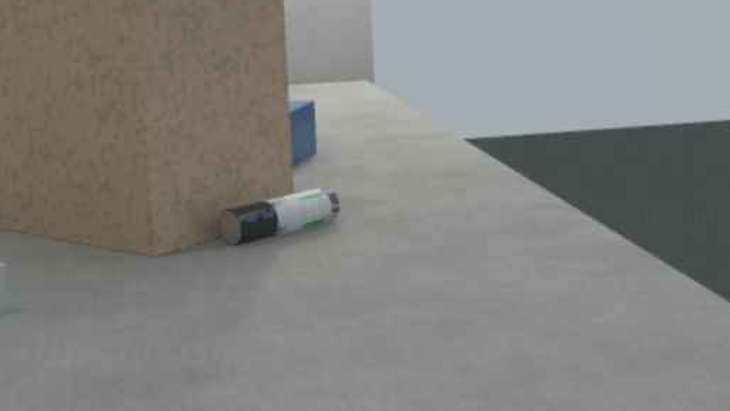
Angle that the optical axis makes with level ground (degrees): 12
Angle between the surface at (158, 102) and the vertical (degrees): 0
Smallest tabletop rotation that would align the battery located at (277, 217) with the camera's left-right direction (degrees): 44
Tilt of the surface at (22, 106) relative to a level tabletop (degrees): 90
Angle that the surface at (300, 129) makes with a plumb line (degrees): 0
